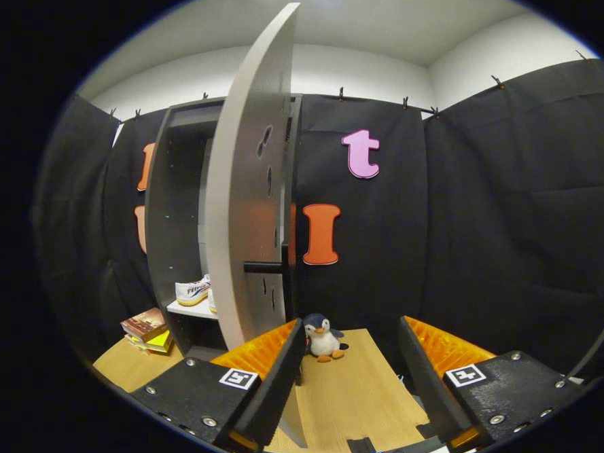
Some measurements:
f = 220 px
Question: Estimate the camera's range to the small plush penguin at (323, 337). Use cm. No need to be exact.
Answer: The z-distance from the camera to the small plush penguin at (323, 337) is 69 cm.

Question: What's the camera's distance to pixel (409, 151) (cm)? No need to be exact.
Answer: The camera depth at pixel (409, 151) is 95 cm.

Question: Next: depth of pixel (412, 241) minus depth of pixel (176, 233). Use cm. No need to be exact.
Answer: Pixel (412, 241) is farther from the camera than pixel (176, 233) by 34 cm.

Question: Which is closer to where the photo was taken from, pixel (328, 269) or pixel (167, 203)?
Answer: When pixel (328, 269) and pixel (167, 203) are compared by distance to the camera, the closer is pixel (167, 203).

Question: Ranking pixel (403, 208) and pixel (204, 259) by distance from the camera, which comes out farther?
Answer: Comparing how far pixel (403, 208) and pixel (204, 259) are from the camera, the farther is pixel (403, 208).

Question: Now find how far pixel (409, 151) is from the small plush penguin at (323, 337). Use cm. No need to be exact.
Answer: Measured in 3D, the distance from the small plush penguin at (323, 337) to pixel (409, 151) is 102 cm.

